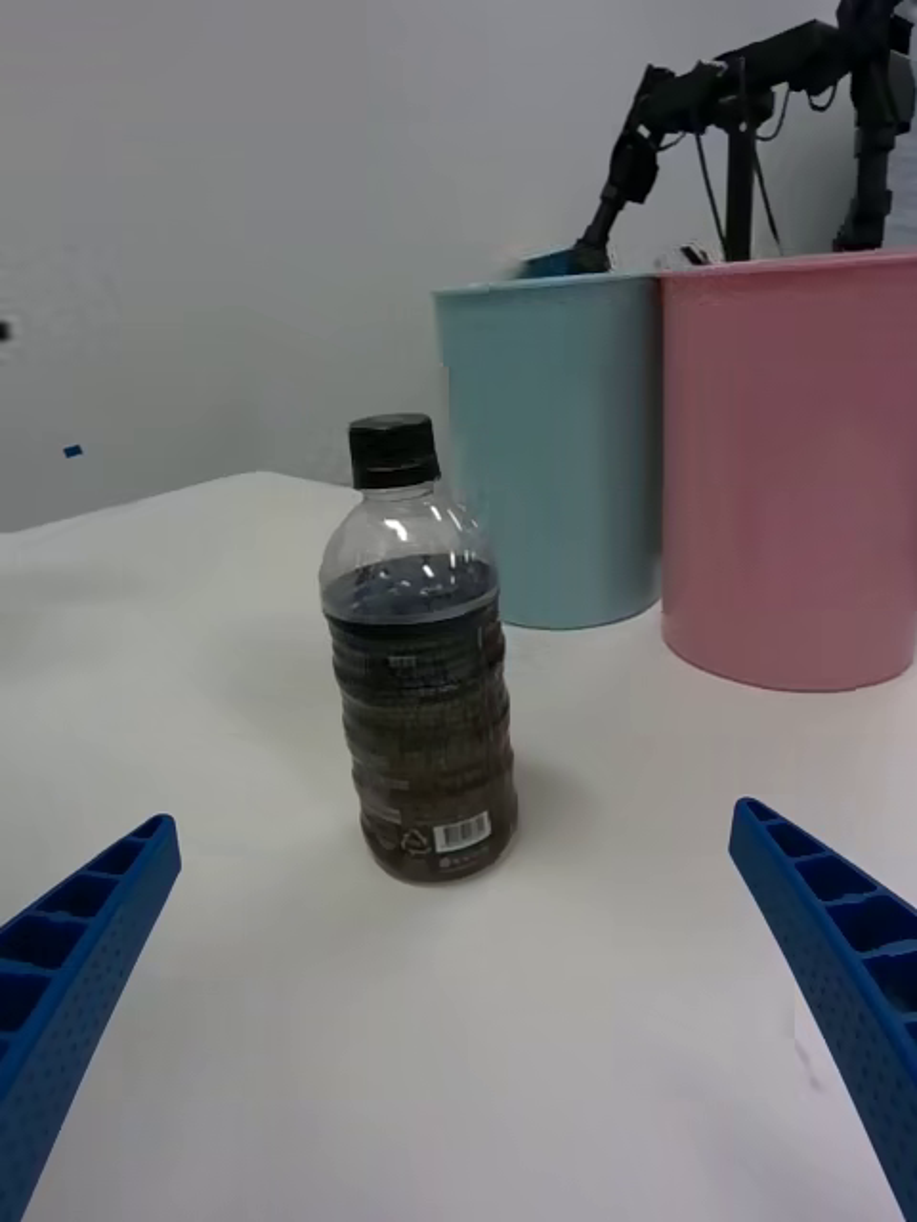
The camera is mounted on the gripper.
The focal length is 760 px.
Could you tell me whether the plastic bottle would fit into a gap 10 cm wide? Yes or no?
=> yes
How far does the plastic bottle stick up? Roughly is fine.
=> 18 cm
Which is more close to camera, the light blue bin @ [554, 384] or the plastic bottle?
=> the plastic bottle
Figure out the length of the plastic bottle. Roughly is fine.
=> 18 cm
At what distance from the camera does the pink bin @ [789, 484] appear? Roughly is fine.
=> 37 cm
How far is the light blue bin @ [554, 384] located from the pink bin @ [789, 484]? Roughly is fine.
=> 15 cm
